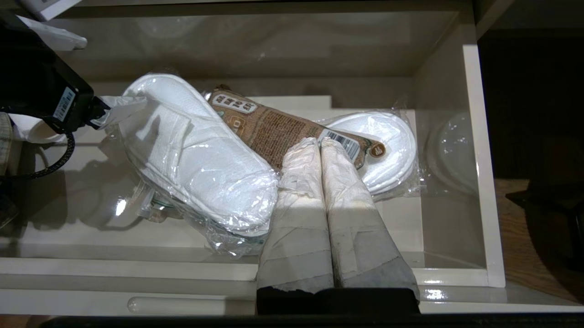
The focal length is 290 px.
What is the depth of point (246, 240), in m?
0.297
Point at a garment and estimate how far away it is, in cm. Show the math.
Pixel: (189, 155)
Edges: (165, 190), (229, 128)
Size in pixels = √((229 − 165)² + (190 − 128)²) = 89 px
True size ≈ 9.3 cm
Depth = focal length × true size ÷ size in pixels = 290 × 9.3 ÷ 89 = 30.3 cm
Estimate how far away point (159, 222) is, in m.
0.392
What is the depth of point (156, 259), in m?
0.371
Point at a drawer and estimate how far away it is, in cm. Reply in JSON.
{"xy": [339, 57], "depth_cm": 35.2}
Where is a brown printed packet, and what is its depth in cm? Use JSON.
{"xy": [270, 130], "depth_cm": 33.6}
